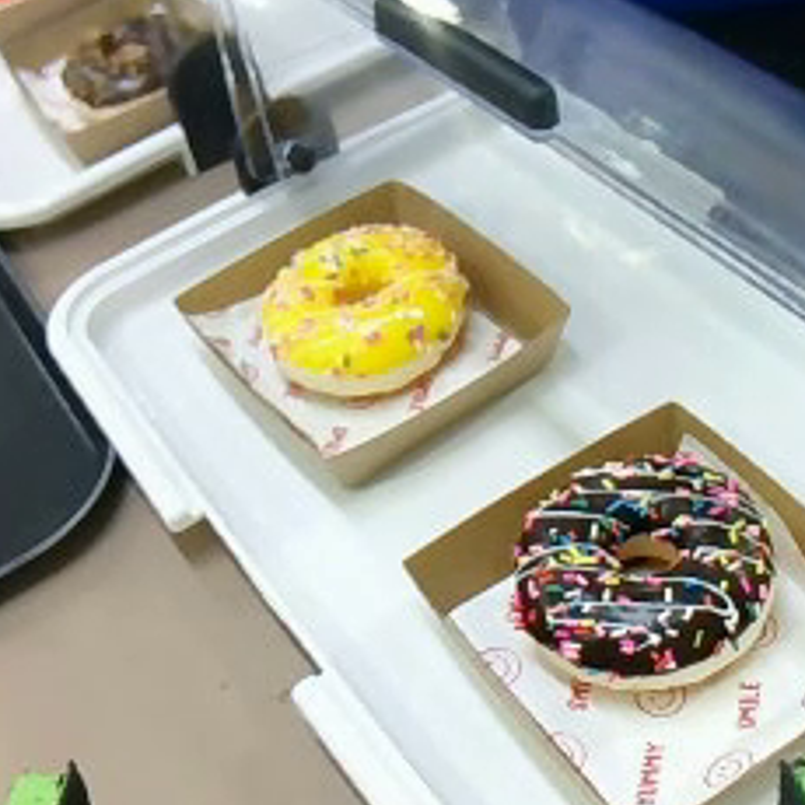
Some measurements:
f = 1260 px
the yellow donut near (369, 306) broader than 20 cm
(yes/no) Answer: no
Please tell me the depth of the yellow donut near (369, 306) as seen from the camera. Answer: 55.4 cm
